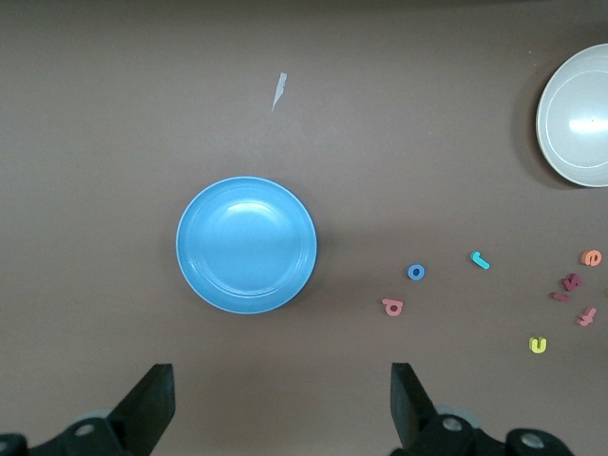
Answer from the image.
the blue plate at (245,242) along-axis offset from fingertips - 14.8 inches.
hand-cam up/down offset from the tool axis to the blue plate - Up 0.5 inches.
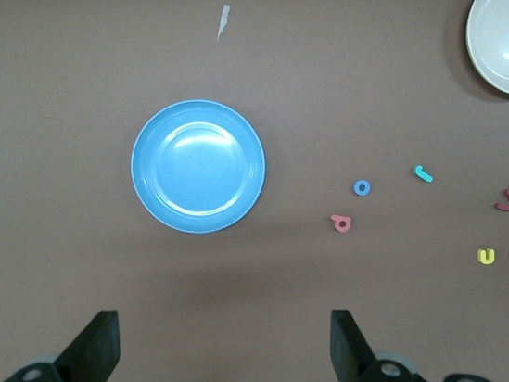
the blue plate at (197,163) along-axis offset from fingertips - 15.4 inches.
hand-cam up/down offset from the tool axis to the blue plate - Up 2.2 inches.
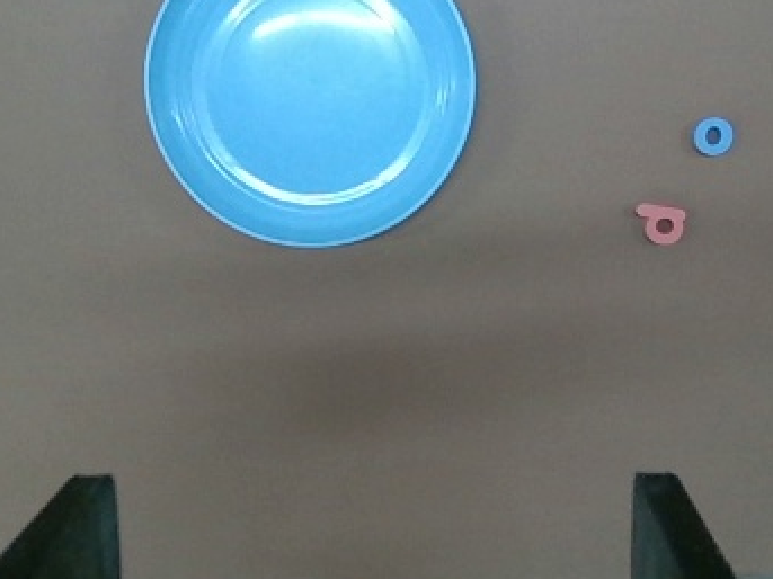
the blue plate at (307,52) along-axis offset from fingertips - 15.2 inches.
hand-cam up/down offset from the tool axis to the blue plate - Up 3.8 inches.
